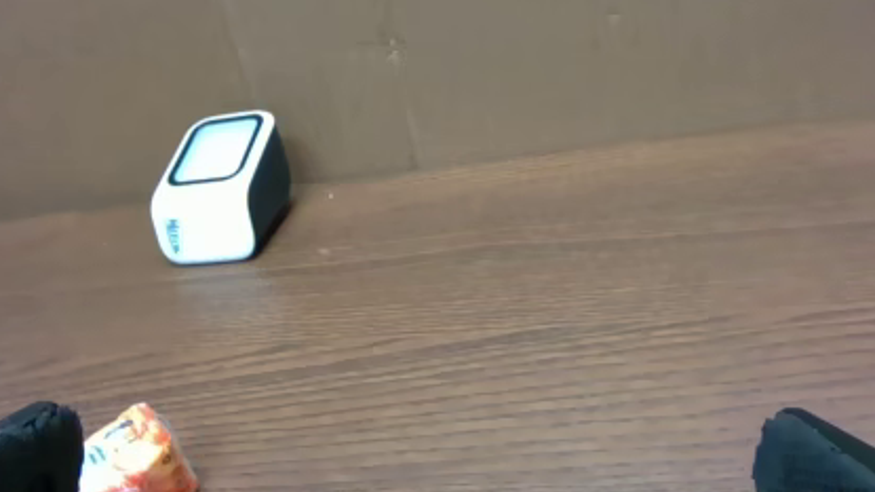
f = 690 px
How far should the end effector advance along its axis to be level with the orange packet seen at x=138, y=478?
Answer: Around 0.157 m
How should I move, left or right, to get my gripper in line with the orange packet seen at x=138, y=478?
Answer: Left
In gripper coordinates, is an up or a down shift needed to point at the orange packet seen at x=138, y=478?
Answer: Down
